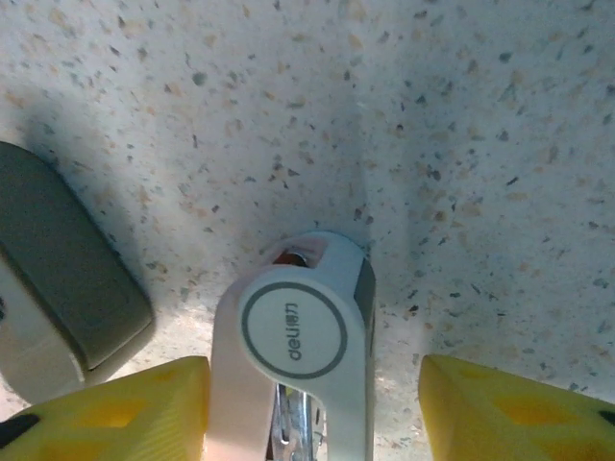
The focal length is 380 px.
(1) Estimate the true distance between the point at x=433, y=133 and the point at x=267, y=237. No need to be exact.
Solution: Best guess: 2in.
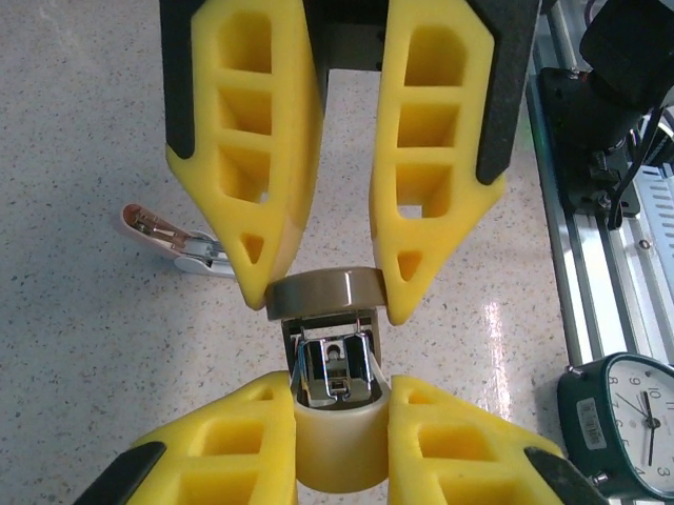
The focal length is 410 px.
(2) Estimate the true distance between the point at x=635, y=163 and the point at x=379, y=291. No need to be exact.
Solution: Best guess: 15in.
